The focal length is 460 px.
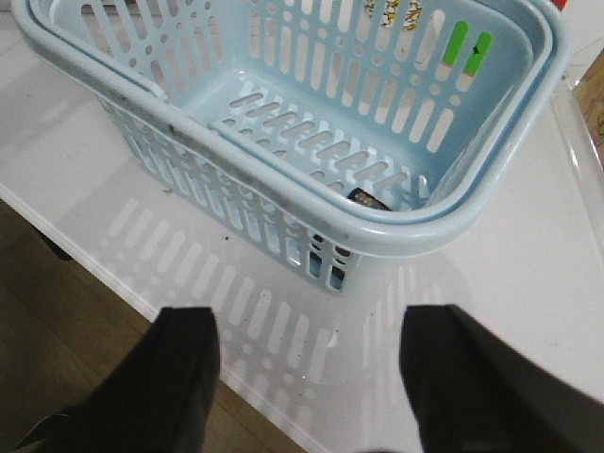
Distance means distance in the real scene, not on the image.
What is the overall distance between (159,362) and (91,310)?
1.23 m

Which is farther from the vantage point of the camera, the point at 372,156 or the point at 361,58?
the point at 372,156

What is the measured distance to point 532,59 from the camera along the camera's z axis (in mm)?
295

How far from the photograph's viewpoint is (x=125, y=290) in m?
0.39

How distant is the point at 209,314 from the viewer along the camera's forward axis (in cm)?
10.9

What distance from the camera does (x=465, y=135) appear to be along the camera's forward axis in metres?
0.39

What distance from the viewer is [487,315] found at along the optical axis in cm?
39.3

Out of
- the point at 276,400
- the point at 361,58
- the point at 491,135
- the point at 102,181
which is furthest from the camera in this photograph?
the point at 102,181

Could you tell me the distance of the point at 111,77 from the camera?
0.26 m

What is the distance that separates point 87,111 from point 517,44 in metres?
0.40

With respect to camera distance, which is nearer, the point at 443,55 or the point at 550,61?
the point at 550,61

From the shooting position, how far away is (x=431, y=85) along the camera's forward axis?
0.39 m

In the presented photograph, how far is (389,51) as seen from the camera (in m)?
0.39

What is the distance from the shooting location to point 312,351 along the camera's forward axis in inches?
14.62

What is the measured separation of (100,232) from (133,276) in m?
0.05

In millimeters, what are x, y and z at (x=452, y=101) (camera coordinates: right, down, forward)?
(126, -94, 384)

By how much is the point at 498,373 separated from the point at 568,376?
355mm

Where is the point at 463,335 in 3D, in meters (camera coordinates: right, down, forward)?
(0.035, 0.025, 0.099)

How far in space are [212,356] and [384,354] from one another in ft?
0.95

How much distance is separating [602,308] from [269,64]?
0.38 meters

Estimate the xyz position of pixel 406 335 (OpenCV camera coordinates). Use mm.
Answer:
(25, 28, 109)

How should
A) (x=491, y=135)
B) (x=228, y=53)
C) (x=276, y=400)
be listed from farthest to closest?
(x=228, y=53) > (x=276, y=400) > (x=491, y=135)

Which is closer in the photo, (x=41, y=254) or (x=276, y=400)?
(x=276, y=400)
